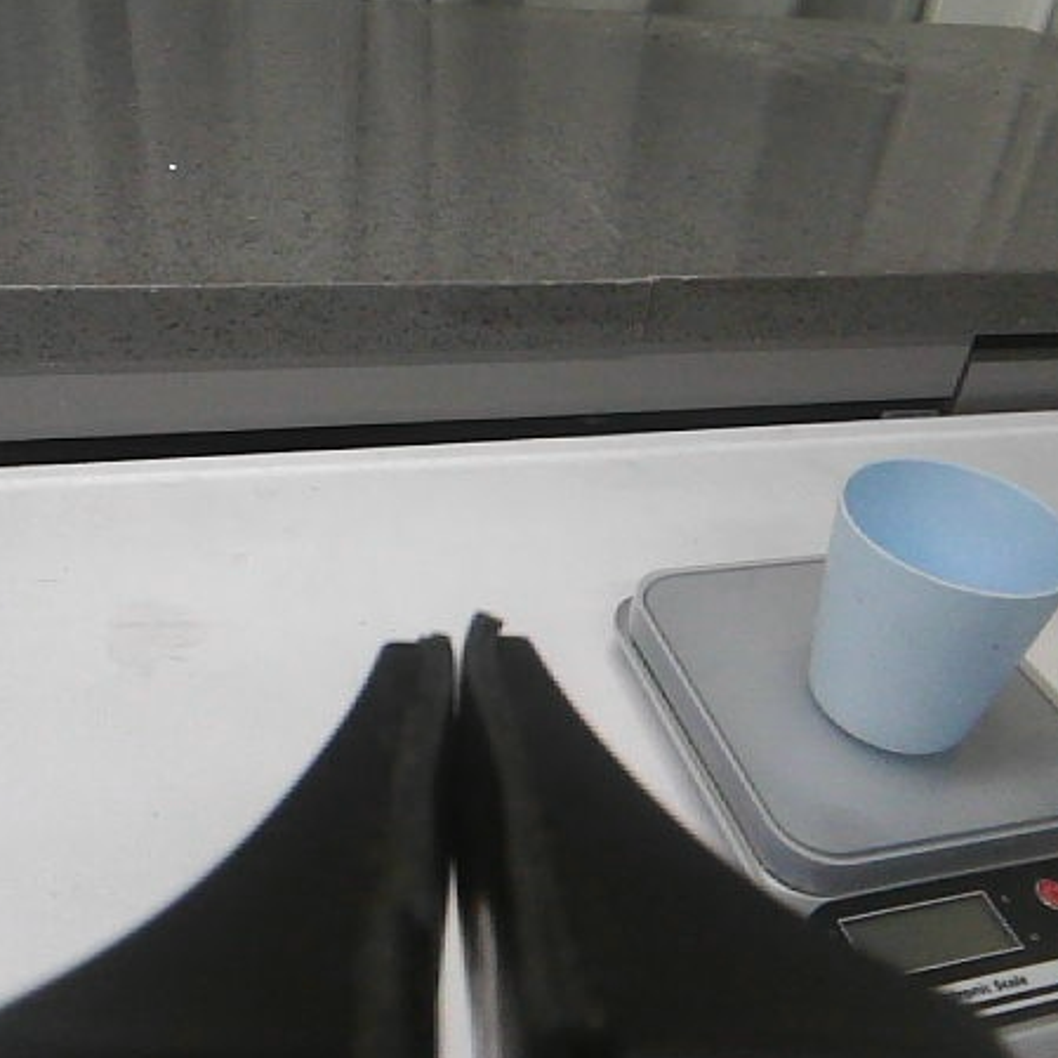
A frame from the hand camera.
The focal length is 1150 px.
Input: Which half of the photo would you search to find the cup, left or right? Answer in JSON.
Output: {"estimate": "right"}
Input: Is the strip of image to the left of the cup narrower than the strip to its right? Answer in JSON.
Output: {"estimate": "no"}
